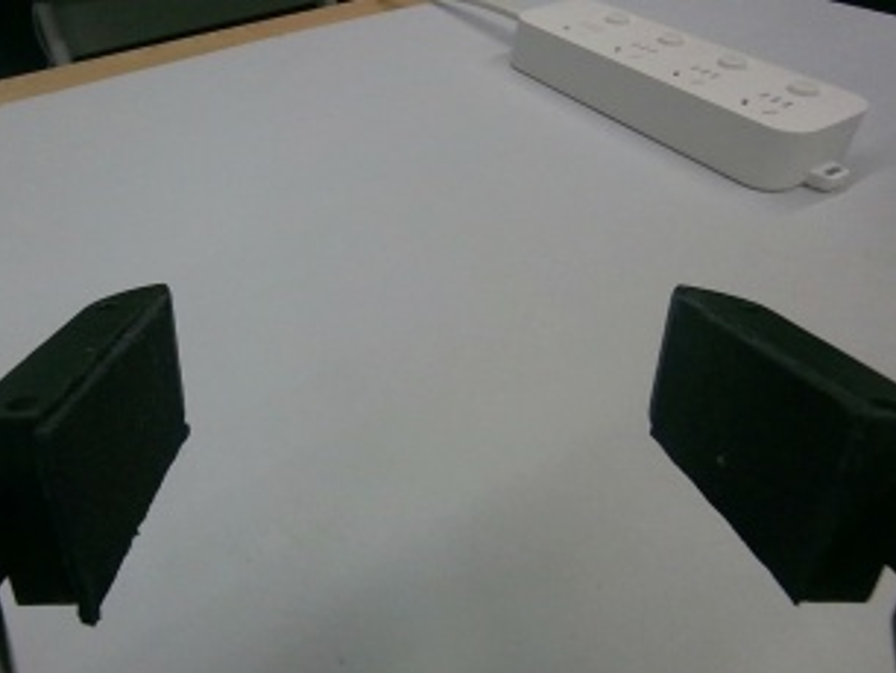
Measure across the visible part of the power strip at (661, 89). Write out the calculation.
Real span ~ 20.3 cm
Opposite edges: (514, 37), (842, 154)
Span in the image = sqrt((842 - 514)**2 + (154 - 37)**2) = 348 px
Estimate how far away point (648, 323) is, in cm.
24.8
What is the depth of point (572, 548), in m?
0.181
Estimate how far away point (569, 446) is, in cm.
20.7
